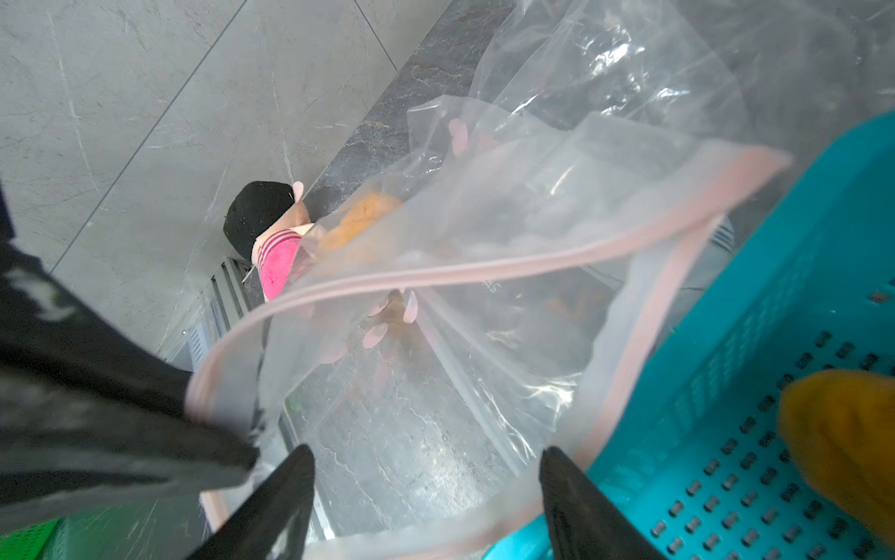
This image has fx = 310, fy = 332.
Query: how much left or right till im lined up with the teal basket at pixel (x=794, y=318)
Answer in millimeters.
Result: Looks like 206 mm right.
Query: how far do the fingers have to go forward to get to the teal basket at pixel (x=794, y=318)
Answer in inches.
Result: Roughly 3.6 in ahead of the tips.
